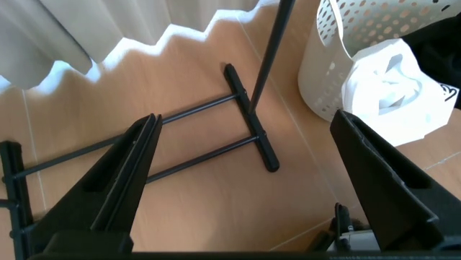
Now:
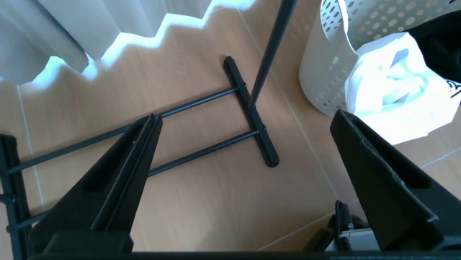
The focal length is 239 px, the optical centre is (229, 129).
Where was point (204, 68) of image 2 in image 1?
[205, 76]
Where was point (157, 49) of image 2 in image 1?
[158, 56]
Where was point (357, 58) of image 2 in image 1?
[353, 63]
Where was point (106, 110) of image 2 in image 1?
[110, 116]
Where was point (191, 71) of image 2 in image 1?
[193, 79]
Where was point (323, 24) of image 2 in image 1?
[320, 31]
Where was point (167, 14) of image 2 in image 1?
[170, 25]
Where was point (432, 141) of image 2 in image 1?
[430, 144]
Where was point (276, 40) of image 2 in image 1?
[274, 46]
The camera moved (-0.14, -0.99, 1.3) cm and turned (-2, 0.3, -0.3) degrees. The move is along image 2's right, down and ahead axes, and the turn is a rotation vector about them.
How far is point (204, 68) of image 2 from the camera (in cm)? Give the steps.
In image 1: (205, 76)
Lens distortion: small
Corrected for the turn = (205, 76) rotated by (2, -0.3, 0.3) degrees = (204, 67)
Parallax in y = 67 − 68 = -1 px, too small to triangulate
Depth by eye ≈ 85.2 cm
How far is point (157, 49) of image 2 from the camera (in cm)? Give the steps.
In image 1: (158, 56)
Lens distortion: small
Corrected for the turn = (158, 56) rotated by (2, -0.3, 0.3) degrees = (156, 46)
Parallax in y = 46 − 49 = -3 px, too small to triangulate
Depth by eye ≈ 86.5 cm
